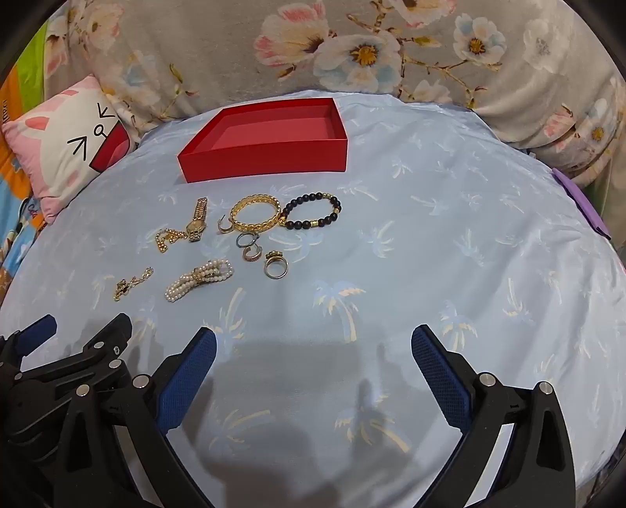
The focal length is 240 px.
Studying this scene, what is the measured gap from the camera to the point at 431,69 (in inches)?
16.48

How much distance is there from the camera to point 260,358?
15.8 centimetres

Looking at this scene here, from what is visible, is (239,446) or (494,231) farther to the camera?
(494,231)

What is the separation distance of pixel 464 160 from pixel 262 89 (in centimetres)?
51.0

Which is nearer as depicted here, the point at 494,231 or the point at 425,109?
the point at 494,231

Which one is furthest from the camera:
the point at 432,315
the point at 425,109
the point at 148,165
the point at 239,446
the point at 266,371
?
the point at 425,109

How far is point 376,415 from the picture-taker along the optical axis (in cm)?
12.9

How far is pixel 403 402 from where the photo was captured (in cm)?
13.3

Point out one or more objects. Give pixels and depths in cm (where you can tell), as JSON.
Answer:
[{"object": "black bead bracelet", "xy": [313, 211]}, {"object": "gold bangle", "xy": [256, 215]}, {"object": "gold watch", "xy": [196, 220], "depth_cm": 24.9}, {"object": "floral blanket", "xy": [351, 50]}, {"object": "empty red tray", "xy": [270, 166], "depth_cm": 30.7}, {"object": "ring", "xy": [276, 265]}]

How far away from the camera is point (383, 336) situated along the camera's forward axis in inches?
6.55

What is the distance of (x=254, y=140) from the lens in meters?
0.399

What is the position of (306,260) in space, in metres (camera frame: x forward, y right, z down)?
(0.216, -0.007, -0.002)

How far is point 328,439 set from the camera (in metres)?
0.121

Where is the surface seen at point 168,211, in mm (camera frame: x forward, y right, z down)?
(272, -192, -67)

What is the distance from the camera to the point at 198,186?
30.9cm

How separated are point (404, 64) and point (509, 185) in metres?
0.392

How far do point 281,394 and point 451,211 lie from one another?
272 millimetres

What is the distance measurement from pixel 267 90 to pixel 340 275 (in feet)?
1.860
